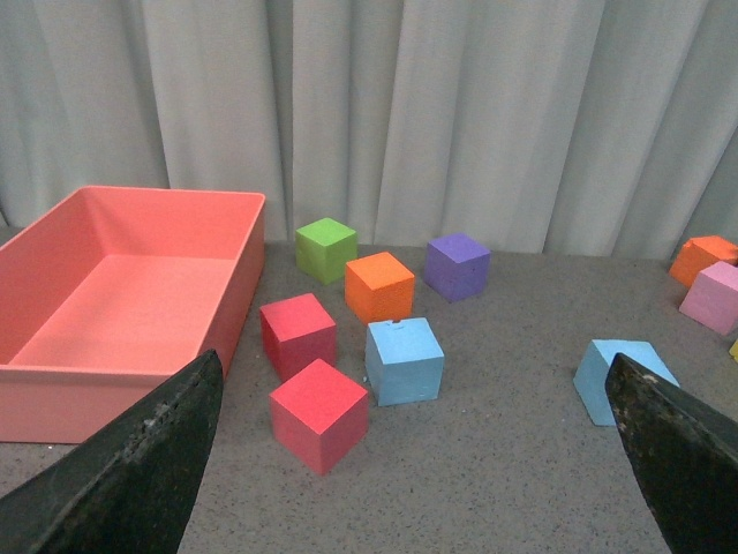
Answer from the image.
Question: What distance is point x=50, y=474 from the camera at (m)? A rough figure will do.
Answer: Approximately 0.06 m

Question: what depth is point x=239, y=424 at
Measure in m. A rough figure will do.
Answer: Approximately 0.43 m

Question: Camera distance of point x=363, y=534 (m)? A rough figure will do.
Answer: Approximately 0.35 m

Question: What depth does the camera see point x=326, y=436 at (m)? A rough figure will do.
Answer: Approximately 0.36 m

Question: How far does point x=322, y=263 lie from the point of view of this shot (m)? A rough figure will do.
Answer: Approximately 0.61 m

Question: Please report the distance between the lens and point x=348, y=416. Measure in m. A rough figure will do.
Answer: Approximately 0.38 m

